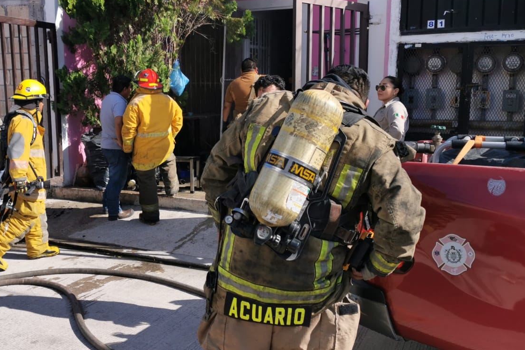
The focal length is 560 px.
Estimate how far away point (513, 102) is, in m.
5.980
